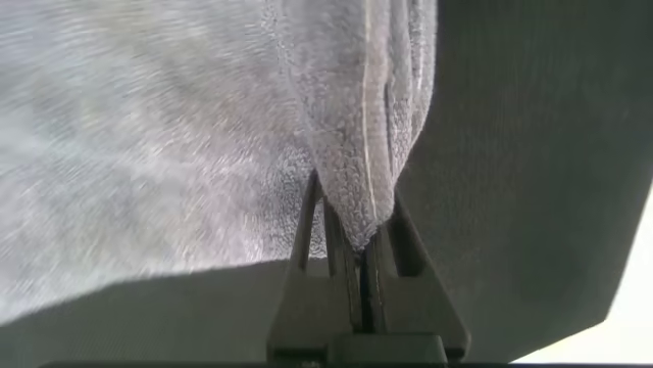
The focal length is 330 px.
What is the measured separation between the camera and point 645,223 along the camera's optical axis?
0.265m

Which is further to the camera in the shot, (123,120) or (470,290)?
(470,290)

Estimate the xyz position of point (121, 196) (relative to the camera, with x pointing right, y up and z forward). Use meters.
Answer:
(-0.091, -0.004, 0.148)

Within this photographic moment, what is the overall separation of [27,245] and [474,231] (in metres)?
0.250

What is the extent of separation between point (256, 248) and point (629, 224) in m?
0.293

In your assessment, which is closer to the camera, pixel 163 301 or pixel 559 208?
pixel 163 301

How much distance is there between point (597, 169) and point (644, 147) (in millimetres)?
37

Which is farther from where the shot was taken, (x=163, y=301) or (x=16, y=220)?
(x=163, y=301)

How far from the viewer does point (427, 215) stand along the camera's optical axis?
20.9cm

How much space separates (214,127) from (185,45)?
3.4 centimetres

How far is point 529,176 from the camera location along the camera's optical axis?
216 mm

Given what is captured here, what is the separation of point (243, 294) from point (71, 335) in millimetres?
94

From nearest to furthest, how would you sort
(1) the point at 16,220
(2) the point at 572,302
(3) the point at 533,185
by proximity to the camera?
(1) the point at 16,220 → (3) the point at 533,185 → (2) the point at 572,302

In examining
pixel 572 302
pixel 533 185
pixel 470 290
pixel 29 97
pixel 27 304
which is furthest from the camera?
pixel 572 302

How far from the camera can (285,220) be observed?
174 millimetres

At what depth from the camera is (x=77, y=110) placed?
12.8 cm

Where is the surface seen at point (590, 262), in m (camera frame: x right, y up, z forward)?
(0.221, -0.062, 0.272)

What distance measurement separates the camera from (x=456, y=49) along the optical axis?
166mm

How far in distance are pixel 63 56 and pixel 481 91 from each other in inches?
7.50

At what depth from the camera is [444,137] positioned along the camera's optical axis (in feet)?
0.613

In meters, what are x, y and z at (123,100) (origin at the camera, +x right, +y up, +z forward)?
(-0.080, 0.035, 0.131)

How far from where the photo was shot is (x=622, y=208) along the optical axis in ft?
0.828

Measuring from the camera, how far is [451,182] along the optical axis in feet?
0.662
